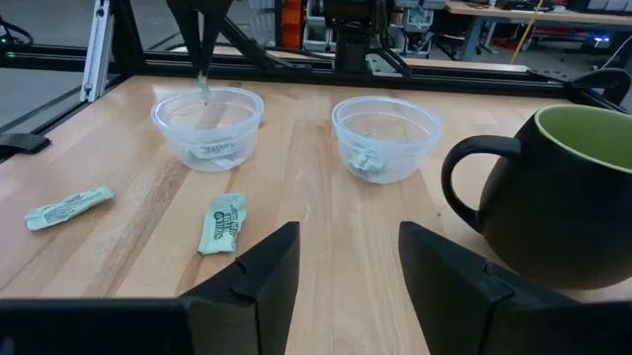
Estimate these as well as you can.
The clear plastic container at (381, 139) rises 0.050 m from the table.
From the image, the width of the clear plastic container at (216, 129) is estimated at 0.085 m.
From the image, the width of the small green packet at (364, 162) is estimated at 0.034 m.
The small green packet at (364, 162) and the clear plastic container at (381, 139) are 0.074 m apart.
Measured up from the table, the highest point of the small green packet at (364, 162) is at 0.035 m.
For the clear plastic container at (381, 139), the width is 0.090 m.
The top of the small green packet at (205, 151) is 0.032 m above the table.
